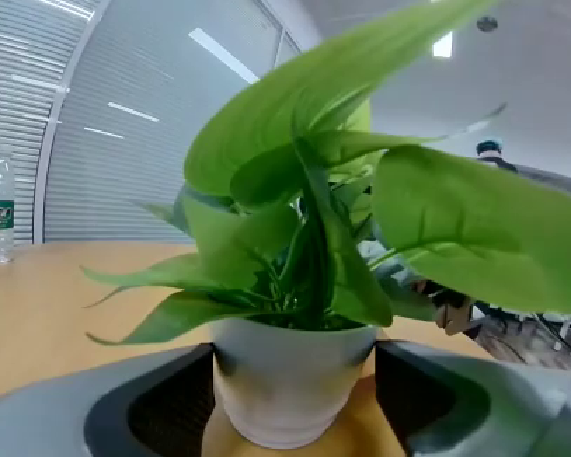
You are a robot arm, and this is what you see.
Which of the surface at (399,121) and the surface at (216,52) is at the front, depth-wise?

surface at (216,52)

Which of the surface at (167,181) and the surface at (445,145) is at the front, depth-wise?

surface at (167,181)

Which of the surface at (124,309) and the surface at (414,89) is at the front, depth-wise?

surface at (124,309)

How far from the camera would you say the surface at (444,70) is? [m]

2.28

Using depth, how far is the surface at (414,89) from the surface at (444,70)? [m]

0.54

